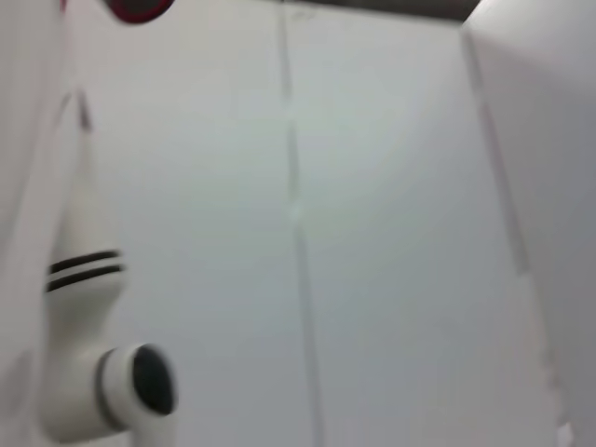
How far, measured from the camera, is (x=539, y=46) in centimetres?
92.0

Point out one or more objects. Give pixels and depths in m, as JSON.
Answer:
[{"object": "white rounded fixture", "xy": [89, 355], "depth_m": 0.461}]

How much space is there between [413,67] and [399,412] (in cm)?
61.6

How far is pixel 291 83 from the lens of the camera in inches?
38.66

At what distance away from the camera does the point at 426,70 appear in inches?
41.93

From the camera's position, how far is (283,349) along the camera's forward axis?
2.716 feet

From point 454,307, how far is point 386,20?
0.553m

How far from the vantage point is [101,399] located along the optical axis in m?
0.442

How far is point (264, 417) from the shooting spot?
0.788 meters

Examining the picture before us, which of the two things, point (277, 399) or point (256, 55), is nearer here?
point (277, 399)

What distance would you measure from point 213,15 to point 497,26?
1.639ft

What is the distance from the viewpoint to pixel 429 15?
115.0 centimetres

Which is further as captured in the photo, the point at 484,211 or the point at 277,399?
the point at 484,211

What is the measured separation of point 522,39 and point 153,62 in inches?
24.14

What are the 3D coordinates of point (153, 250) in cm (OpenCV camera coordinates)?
(-22.2, 3.9, 83.2)

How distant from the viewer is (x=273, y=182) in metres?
0.917

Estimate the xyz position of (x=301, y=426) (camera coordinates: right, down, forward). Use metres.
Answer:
(-0.004, 0.283, 0.793)
